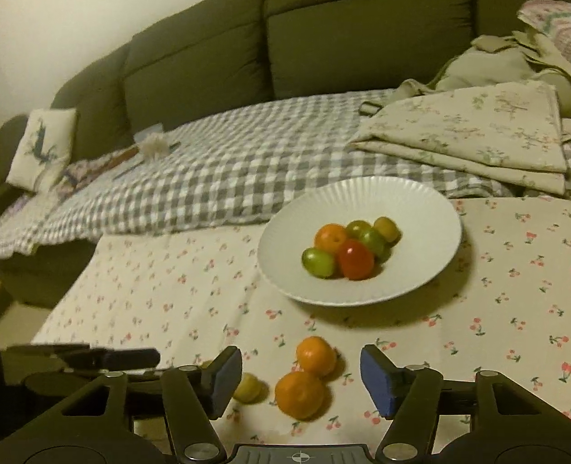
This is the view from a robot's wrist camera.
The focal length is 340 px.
point (146, 142) depth = 714mm
closest between point (368, 200) and point (25, 216) = Point (368, 200)
nearer to lens (point (448, 61) / point (367, 268)) = Point (367, 268)
farthest of point (359, 296) and point (275, 116) = Point (275, 116)
point (146, 142) → point (359, 296) length = 637mm
